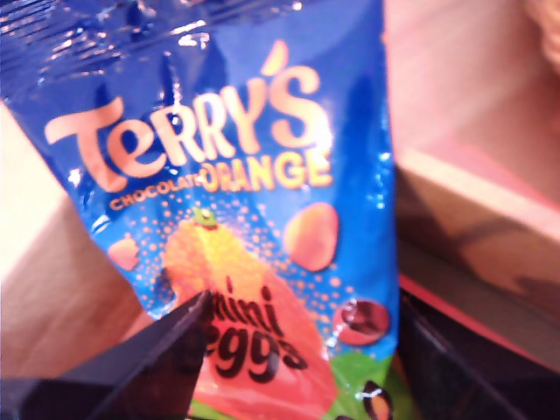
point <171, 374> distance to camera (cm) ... 10
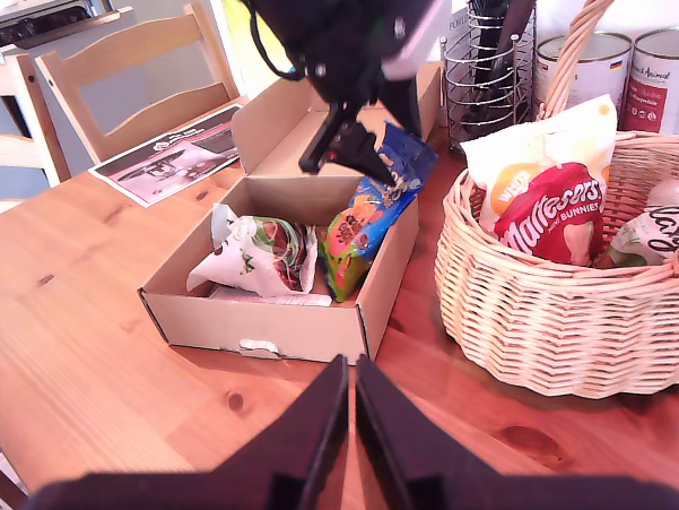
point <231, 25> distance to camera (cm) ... 89
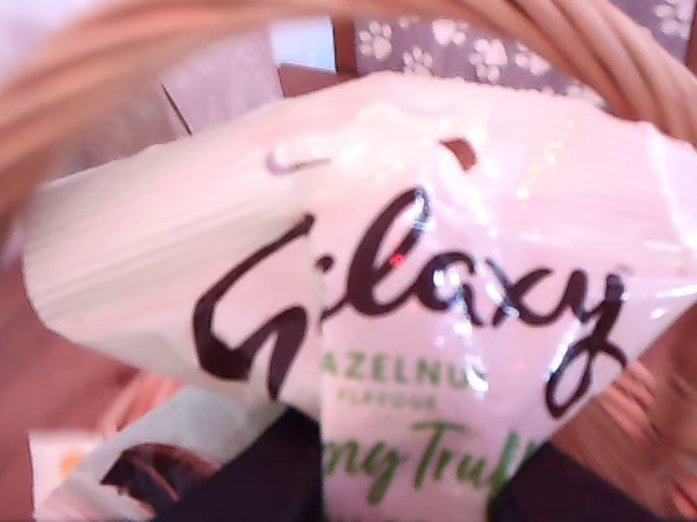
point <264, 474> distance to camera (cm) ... 9
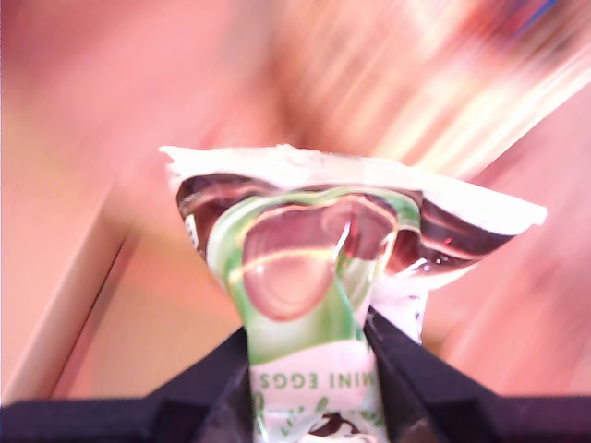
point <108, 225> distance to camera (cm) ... 27
